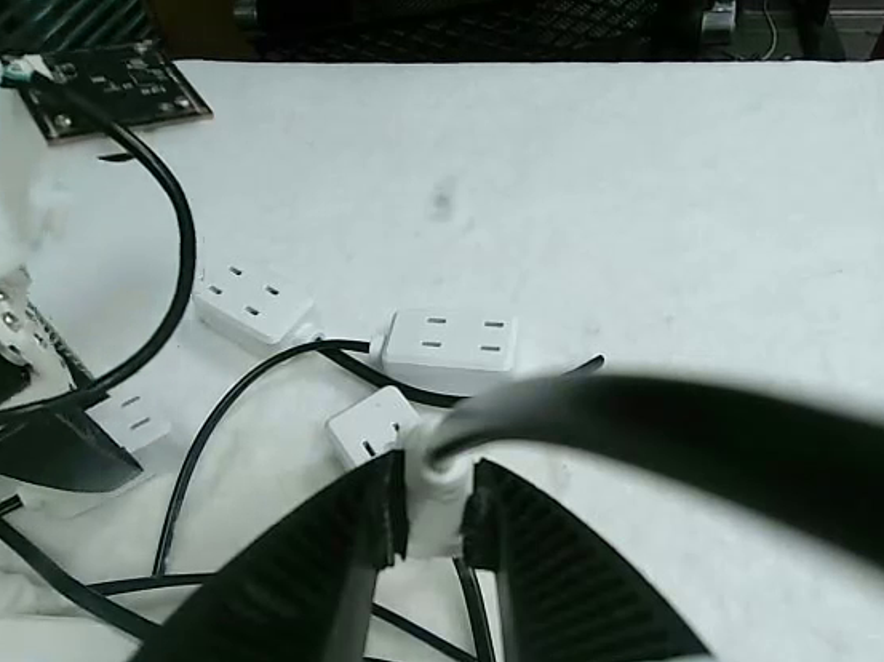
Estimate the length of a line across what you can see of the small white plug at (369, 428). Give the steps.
True size ≈ 2.9 cm
Opposite edges: (336, 448), (409, 405)
Apparent size = √((409 − 336)² + (448 − 405)²) = 85 px
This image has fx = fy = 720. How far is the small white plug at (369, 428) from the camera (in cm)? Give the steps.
Distance = focal length × true size ÷ apparent size = 720 × 2.9 ÷ 85 = 24.6 cm
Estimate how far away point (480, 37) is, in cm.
73.7
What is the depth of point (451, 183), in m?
0.355
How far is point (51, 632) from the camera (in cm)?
23.6
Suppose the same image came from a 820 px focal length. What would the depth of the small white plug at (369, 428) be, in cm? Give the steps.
Distance = focal length × true size ÷ apparent size = 820 × 2.9 ÷ 85 = 28.0 cm
